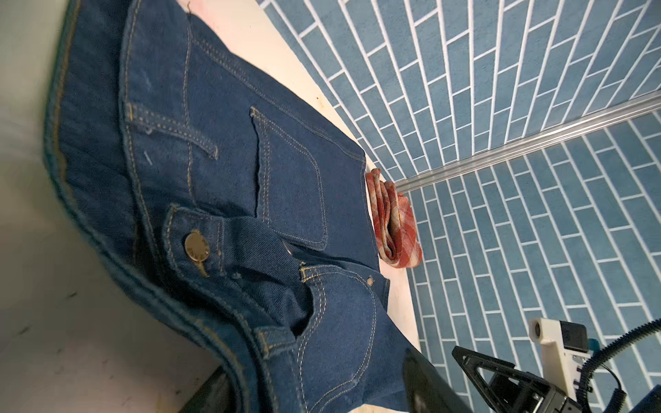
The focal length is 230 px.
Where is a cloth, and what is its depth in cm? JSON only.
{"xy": [393, 218], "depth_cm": 53.1}
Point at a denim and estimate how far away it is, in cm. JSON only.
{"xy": [184, 145], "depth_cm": 15.1}
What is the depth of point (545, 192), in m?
0.627
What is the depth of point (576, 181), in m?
0.600
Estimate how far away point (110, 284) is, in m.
0.116
